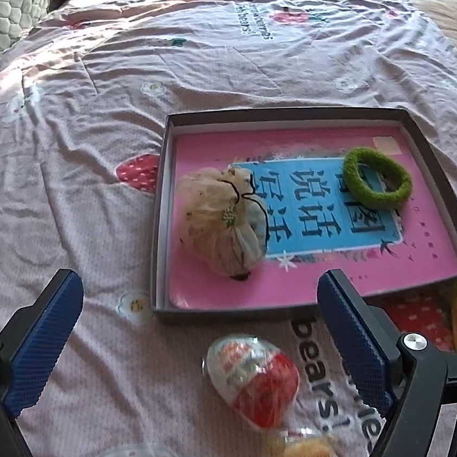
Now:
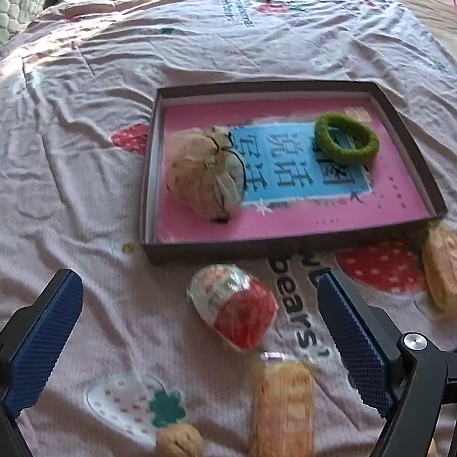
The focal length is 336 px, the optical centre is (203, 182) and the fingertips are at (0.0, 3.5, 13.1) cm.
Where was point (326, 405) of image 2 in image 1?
out of view
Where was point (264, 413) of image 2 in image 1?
out of view
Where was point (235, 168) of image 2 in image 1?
[257, 217]
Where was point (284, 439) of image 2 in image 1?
out of view
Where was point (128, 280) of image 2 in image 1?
[137, 343]
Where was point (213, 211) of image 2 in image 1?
[232, 268]
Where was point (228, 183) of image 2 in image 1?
[248, 237]
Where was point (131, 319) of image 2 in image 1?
[141, 386]
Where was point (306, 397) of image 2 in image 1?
out of view
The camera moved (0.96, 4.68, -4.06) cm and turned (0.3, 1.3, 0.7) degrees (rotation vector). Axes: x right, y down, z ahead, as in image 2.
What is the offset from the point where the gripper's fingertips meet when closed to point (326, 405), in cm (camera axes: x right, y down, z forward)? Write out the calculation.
Same point in image 1: out of view, so can't triangulate
Depth ~ 20.1 cm
Right of the camera ~ 9.3 cm
Down from the camera ~ 17.0 cm
Offset = (right, down, depth) - fingertips = (9.3, 17.0, 20.1) - (0.0, 3.5, 13.1) = (9.3, 13.5, 7.0) cm
Would closing now pinch that exact spot? no
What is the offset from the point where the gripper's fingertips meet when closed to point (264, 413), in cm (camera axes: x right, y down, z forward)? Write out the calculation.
Same point in image 1: out of view, so can't triangulate
Depth ~ 18.5 cm
Right of the camera ~ 4.1 cm
Down from the camera ~ 15.6 cm
Offset = (right, down, depth) - fingertips = (4.1, 15.6, 18.5) - (0.0, 3.5, 13.1) = (4.1, 12.1, 5.4) cm
Would closing now pinch that exact spot? no
